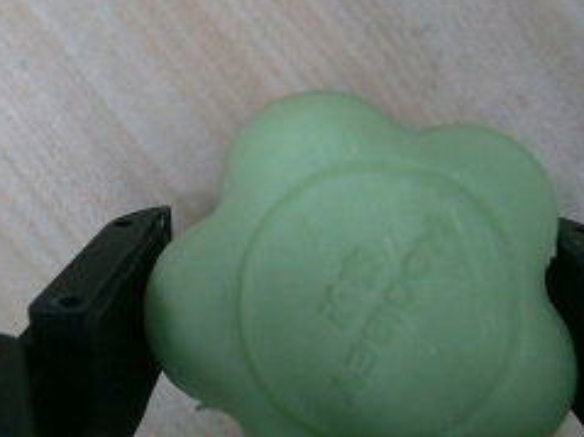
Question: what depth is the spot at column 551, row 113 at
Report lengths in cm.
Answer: About 10.7 cm

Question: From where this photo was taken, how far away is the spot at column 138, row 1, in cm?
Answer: About 10.7 cm

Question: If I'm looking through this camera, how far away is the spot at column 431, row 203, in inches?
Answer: About 2.5 in

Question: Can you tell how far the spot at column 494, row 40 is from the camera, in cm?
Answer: About 10.6 cm

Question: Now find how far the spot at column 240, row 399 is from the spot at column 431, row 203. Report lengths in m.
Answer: About 0.034 m

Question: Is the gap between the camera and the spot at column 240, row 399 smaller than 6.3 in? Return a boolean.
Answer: True

